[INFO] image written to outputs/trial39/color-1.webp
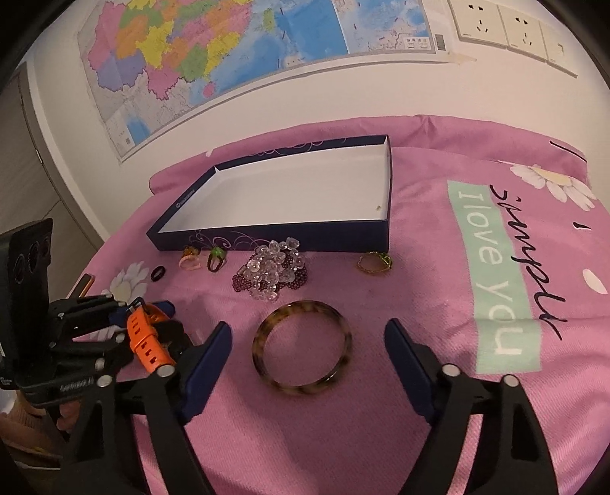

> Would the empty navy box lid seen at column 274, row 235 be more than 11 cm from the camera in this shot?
yes
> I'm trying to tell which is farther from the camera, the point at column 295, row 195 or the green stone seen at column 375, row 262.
the point at column 295, row 195
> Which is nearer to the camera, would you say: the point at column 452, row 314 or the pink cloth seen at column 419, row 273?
the point at column 452, row 314
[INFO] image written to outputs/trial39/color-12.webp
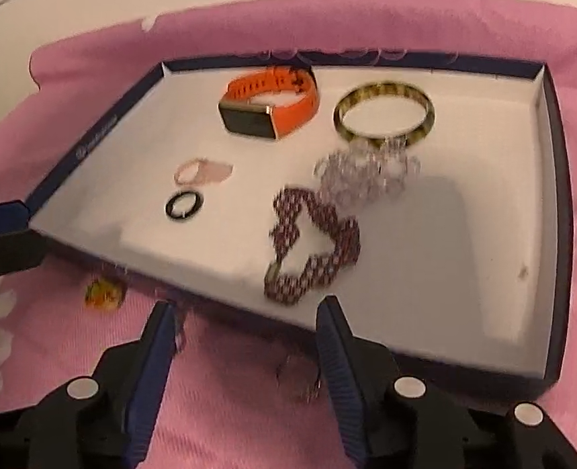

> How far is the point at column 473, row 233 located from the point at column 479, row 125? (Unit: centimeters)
7.8 cm
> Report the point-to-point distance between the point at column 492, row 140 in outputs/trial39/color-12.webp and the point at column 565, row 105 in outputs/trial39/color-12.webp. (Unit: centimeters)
6.2 cm
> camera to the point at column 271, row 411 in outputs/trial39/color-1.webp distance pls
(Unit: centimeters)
11.3 cm
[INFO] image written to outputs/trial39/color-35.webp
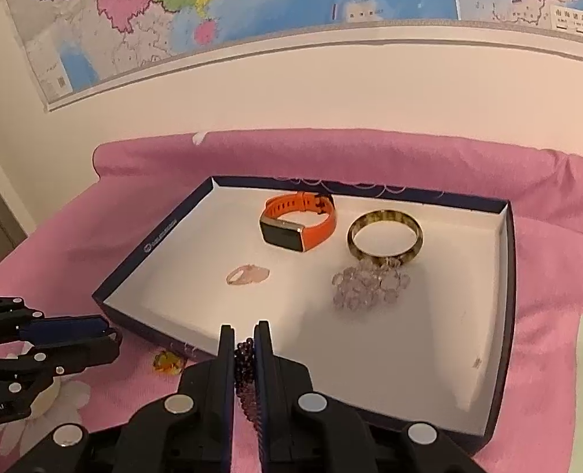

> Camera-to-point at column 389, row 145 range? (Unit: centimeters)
34.1 cm
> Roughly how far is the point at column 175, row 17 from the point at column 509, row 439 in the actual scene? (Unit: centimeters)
50.6 cm
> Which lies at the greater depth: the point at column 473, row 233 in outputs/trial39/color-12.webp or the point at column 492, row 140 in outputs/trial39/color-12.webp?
the point at column 492, row 140 in outputs/trial39/color-12.webp
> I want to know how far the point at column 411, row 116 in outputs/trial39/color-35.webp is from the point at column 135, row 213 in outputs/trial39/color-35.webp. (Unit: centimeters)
34.4 cm
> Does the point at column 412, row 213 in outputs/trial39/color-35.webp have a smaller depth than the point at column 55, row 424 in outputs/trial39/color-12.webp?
no
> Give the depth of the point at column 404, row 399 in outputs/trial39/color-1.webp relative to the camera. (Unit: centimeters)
9.8 cm
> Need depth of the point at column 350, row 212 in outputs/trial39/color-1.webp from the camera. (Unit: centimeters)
21.6 cm
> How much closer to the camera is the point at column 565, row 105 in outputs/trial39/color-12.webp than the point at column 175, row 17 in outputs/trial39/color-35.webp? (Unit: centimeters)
15.7 cm
